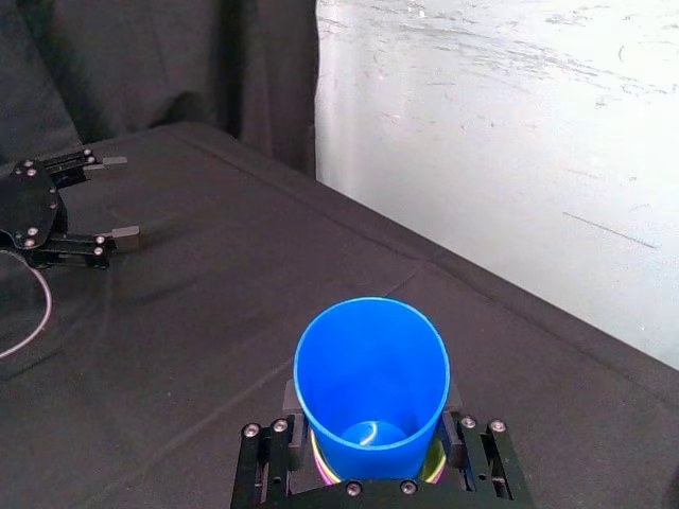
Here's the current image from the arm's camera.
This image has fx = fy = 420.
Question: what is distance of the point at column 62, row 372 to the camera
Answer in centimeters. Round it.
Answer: About 33 centimeters.

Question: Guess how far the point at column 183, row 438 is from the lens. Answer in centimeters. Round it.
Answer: Maybe 29 centimeters.

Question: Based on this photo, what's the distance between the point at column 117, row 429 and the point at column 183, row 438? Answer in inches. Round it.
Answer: They're about 2 inches apart.

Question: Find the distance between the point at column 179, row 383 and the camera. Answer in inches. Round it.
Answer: I'd estimate 13 inches.

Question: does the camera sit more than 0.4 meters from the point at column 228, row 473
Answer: no

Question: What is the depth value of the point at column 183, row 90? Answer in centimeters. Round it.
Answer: It's roughly 73 centimeters from the lens.

